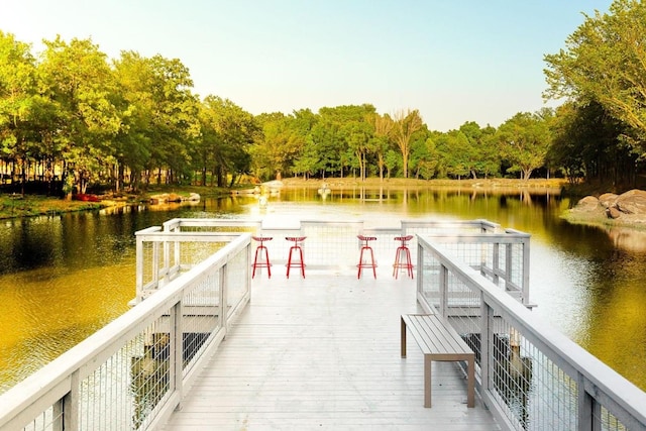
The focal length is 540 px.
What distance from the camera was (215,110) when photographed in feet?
198

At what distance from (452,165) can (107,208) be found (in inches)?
2126

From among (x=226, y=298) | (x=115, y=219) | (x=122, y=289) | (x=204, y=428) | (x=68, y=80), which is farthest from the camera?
(x=68, y=80)

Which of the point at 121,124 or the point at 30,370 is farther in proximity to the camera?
the point at 121,124

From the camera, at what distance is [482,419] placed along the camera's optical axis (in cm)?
376

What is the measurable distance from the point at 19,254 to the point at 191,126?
31.7m

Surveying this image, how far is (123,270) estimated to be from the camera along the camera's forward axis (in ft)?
44.5

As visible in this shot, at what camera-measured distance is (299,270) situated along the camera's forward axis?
1021 centimetres

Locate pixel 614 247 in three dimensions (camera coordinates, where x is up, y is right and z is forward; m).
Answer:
(-1.08, 9.76, 18.22)

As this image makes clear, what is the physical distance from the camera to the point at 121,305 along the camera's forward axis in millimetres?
10156

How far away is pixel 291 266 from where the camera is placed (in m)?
10.2

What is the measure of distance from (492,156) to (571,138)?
108 ft

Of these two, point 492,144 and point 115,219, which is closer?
point 115,219

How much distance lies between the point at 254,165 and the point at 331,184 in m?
11.8

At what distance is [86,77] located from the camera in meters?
34.1

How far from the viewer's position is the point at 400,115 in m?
78.8

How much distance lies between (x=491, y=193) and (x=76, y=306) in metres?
52.9

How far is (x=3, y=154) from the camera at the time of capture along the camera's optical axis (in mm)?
30875

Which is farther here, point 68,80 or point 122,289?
point 68,80

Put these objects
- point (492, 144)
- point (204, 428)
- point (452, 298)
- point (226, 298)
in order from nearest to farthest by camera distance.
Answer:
point (204, 428), point (226, 298), point (452, 298), point (492, 144)

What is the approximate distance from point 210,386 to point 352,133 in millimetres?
74073

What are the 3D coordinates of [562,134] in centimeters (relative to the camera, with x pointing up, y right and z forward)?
(650, 1930, 4375)

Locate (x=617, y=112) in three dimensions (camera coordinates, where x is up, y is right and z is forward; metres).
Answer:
(5.48, 15.67, 28.94)
